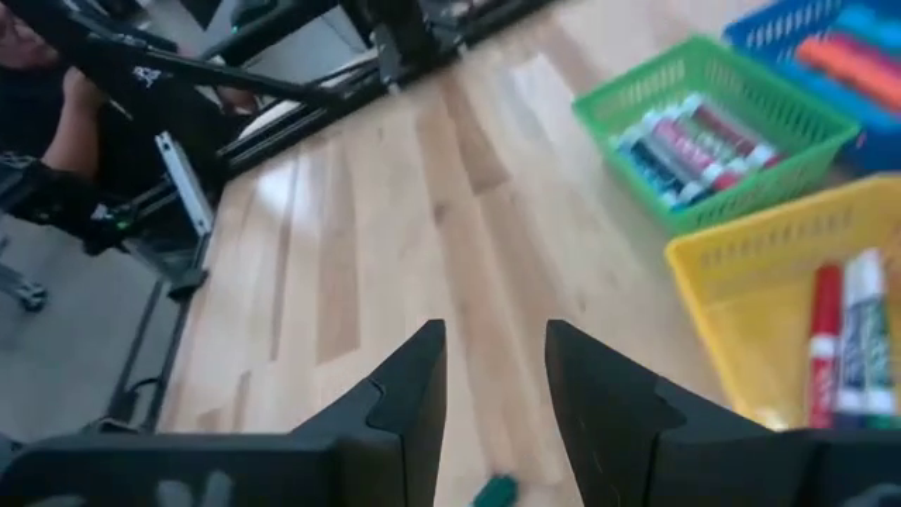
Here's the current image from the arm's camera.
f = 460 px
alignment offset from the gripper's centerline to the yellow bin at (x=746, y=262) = 15.6 cm to the right, then 3.8 cm down
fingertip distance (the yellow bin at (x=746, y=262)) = 21.6 cm
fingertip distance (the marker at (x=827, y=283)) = 24.1 cm
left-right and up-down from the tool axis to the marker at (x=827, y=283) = 19.6 cm to the right, then 4.6 cm down
